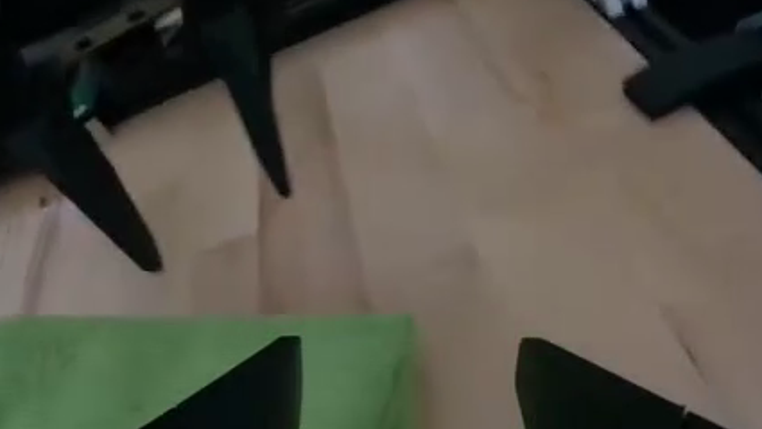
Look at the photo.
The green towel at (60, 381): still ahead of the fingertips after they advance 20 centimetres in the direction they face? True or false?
False
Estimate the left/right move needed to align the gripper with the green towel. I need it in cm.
Left 13.4 centimetres
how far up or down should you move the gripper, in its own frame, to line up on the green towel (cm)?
Down 6.6 centimetres
